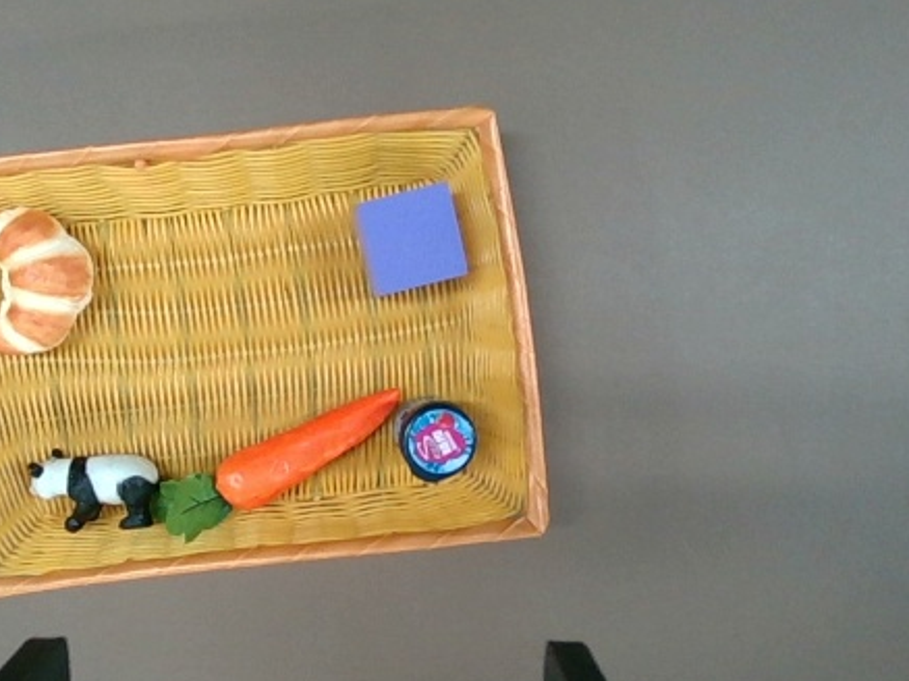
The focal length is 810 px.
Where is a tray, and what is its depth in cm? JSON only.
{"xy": [528, 397], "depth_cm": 52.4}
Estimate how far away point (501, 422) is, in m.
0.554
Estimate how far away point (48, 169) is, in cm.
51.5
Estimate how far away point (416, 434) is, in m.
0.504
